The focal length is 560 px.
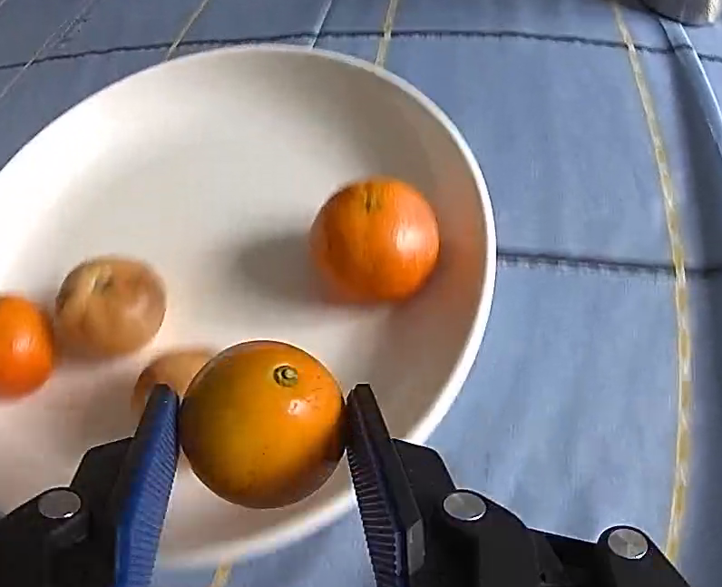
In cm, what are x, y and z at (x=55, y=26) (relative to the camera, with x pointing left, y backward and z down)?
(28.0, -42.5, -25.3)

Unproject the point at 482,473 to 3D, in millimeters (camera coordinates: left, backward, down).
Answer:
(-44, -189, 63)

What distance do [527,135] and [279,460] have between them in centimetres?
22.1

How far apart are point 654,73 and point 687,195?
0.312 ft

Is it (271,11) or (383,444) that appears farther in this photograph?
(271,11)

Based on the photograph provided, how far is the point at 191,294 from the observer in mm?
235

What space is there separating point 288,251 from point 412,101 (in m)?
0.088

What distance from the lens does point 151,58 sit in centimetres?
35.6

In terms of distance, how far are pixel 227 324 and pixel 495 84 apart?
195mm

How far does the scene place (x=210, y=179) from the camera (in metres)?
0.269

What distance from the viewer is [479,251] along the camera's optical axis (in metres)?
0.198

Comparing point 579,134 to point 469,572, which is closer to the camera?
point 469,572

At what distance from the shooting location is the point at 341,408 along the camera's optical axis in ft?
0.380

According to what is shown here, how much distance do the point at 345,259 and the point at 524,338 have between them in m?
0.079

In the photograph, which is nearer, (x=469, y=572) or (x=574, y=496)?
(x=469, y=572)

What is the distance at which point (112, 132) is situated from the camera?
11.00 inches

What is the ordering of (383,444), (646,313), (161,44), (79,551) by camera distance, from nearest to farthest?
(79,551) < (383,444) < (646,313) < (161,44)

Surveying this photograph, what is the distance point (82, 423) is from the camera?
0.205 metres

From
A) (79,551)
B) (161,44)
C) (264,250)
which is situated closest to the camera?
(79,551)

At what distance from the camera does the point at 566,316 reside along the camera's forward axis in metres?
0.216

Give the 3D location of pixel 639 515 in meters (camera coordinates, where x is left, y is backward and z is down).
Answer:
(-0.102, -0.170, 0.079)

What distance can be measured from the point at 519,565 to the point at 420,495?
2.2cm

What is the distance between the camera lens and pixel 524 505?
18.0 cm
